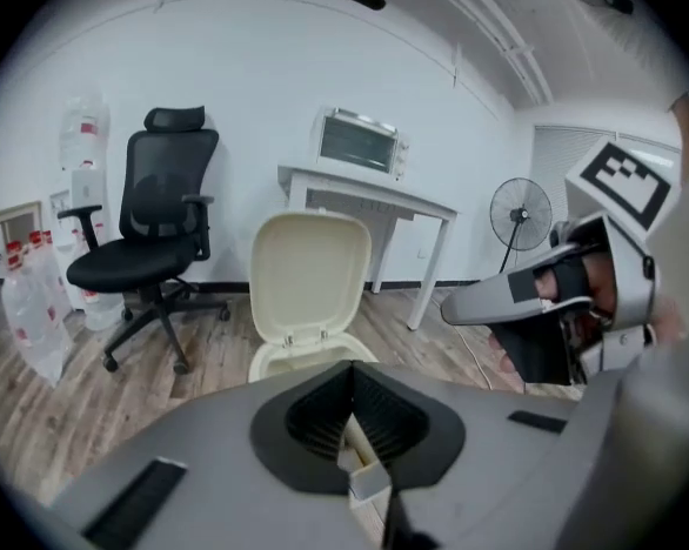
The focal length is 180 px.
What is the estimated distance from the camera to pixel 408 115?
38.34 inches

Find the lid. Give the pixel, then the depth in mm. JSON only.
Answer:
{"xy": [310, 272], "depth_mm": 270}

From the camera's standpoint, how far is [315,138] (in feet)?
1.856

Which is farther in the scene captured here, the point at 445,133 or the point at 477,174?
the point at 477,174

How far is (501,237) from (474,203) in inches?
18.06

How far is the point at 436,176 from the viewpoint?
1.259 metres

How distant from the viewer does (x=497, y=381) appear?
0.673 meters

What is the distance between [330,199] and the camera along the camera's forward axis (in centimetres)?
73.4

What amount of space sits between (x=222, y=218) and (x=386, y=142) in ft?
3.115

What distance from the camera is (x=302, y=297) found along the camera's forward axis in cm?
28.6

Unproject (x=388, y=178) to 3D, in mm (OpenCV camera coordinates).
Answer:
(190, -423, 700)

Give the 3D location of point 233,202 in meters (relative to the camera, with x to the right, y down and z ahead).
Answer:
(-0.640, -0.417, 0.884)

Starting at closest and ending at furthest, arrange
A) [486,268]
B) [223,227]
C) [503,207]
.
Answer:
[223,227] → [503,207] → [486,268]

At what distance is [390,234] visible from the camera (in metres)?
1.242

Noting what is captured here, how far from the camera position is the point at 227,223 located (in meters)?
0.916

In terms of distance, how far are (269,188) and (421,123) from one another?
3.940ft

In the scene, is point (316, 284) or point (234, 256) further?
point (234, 256)

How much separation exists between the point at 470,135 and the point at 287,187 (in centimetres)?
174.3
